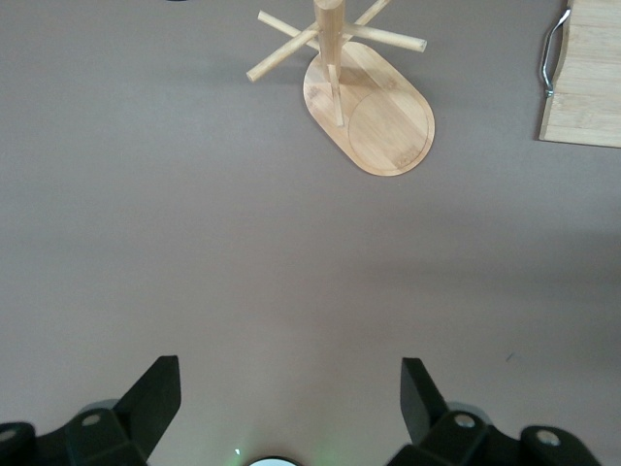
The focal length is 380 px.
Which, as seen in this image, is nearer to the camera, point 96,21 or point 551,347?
point 96,21

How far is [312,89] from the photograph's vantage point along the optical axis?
0.56 meters

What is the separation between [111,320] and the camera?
2.164 feet

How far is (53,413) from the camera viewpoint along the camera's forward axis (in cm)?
70.6

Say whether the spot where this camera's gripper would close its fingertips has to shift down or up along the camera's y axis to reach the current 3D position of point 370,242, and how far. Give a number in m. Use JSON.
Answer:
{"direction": "up", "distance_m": 0.054}

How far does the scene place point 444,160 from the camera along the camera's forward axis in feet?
1.89

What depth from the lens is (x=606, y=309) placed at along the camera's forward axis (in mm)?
614

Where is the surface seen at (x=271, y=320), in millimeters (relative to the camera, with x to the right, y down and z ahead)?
(-73, 143, 646)

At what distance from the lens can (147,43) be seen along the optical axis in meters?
0.56

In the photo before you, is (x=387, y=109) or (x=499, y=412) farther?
(x=499, y=412)

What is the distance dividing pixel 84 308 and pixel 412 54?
683 millimetres

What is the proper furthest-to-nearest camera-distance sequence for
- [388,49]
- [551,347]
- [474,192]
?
1. [551,347]
2. [474,192]
3. [388,49]

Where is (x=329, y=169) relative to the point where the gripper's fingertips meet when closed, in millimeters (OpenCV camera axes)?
(35, -168, 424)

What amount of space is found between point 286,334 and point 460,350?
0.981ft

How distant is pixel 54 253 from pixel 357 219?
1.696 feet

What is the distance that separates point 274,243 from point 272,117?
0.20 meters

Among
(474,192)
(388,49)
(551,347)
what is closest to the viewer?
(388,49)

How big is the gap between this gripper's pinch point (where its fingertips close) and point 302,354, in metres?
0.51

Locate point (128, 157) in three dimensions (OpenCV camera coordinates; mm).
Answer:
(-296, -127, 599)

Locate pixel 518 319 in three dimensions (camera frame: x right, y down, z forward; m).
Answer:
(0.343, 0.138, 0.624)

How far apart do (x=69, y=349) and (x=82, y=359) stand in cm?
3.1

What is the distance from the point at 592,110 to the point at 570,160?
7.4 cm

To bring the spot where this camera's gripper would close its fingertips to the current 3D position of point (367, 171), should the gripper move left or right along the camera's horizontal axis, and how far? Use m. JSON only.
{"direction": "right", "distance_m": 0.093}

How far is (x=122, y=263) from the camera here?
636mm

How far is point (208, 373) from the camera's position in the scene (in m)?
0.67

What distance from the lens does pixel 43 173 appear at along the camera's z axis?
2.001 ft
